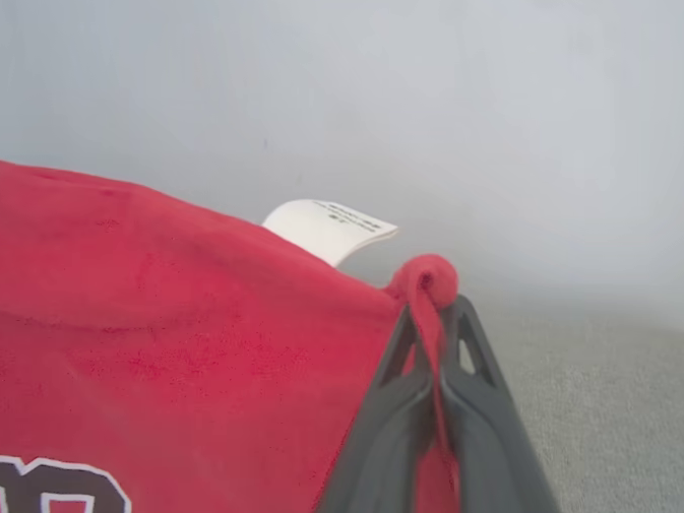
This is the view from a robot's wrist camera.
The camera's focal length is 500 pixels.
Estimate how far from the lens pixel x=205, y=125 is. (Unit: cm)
57.5cm
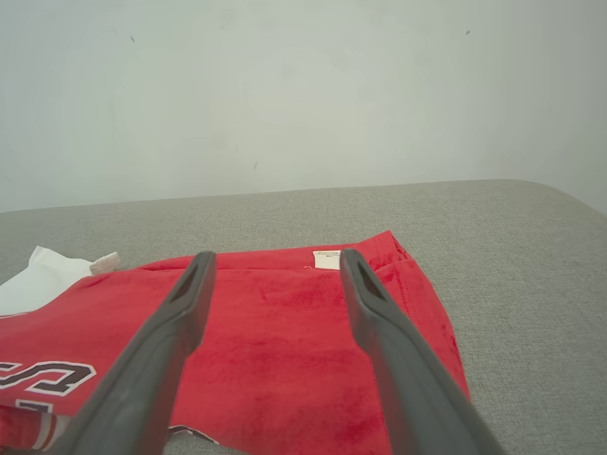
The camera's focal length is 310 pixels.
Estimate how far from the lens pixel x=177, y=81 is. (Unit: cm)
59.6cm
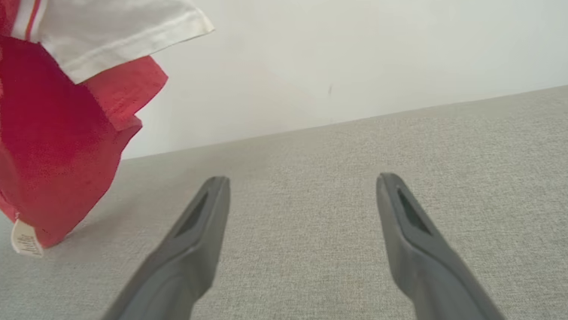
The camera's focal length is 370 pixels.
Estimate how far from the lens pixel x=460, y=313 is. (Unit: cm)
6.6cm
